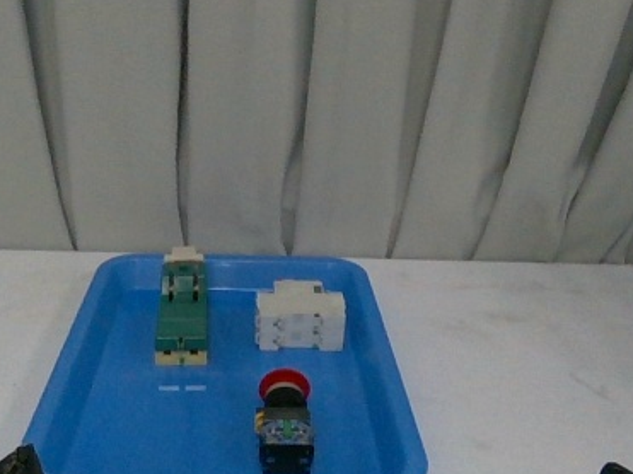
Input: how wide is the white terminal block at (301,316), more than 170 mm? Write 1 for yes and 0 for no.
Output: 0
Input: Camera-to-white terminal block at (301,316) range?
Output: 583 mm
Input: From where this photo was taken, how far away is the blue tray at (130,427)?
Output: 509 mm
